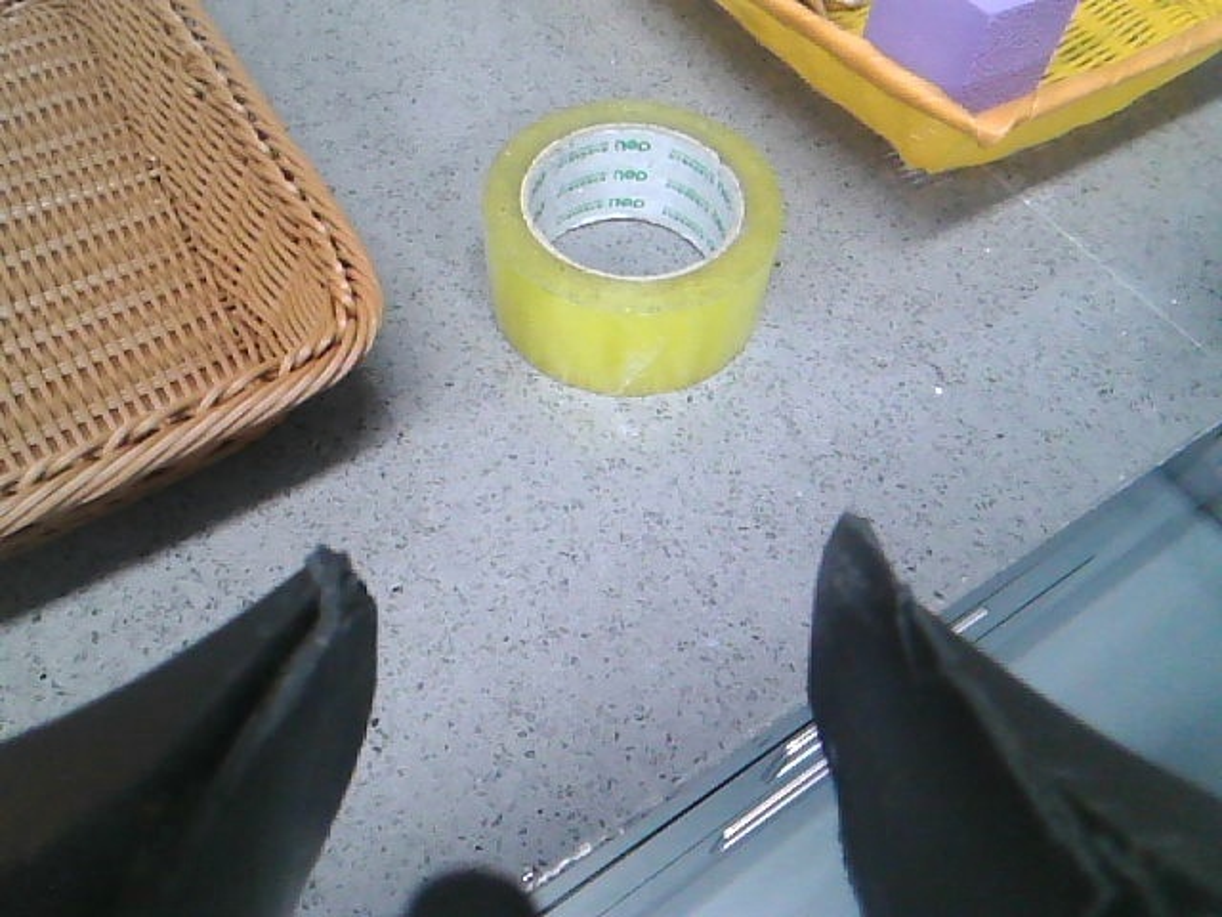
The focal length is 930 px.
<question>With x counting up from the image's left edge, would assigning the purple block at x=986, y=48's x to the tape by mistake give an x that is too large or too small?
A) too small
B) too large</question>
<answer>B)</answer>
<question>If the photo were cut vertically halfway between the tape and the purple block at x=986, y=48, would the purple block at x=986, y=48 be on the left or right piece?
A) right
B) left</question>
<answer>A)</answer>
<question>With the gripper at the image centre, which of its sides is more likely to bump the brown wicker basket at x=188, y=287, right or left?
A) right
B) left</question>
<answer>B)</answer>
